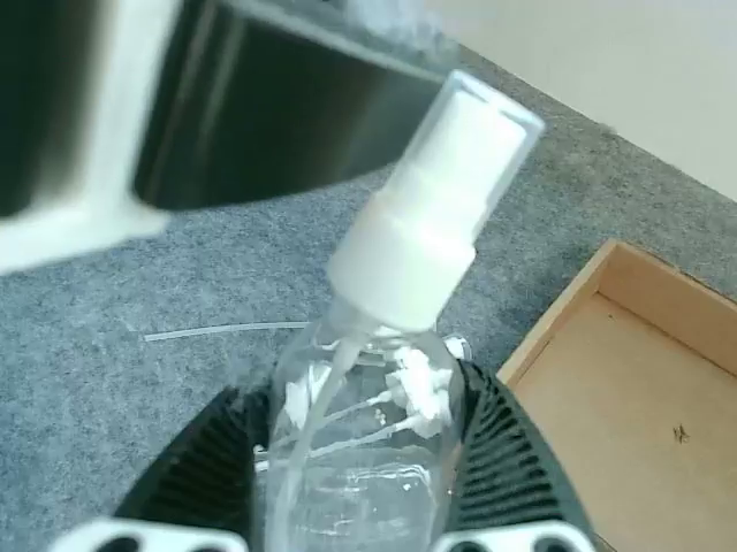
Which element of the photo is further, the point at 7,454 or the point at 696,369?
the point at 696,369

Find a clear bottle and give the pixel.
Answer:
(334, 403)

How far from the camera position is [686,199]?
38.8cm

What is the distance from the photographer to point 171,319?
27.5 cm

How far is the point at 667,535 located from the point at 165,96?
261 mm

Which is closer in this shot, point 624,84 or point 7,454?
point 7,454

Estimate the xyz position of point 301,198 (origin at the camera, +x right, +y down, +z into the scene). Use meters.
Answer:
(-0.054, -0.052, 0.346)

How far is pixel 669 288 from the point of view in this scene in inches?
11.14

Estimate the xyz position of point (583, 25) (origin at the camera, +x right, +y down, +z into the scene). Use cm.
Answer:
(16.4, -20.5, 42.5)

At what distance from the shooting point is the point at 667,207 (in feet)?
1.244

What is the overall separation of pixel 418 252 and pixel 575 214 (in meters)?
0.304

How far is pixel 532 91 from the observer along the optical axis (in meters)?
0.468

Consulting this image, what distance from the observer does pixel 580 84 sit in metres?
0.445

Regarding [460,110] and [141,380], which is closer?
[460,110]

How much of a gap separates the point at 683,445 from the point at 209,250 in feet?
0.902

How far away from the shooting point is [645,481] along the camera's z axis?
0.242m

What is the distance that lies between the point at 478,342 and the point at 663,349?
0.346ft

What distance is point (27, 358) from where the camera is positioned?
0.828 ft
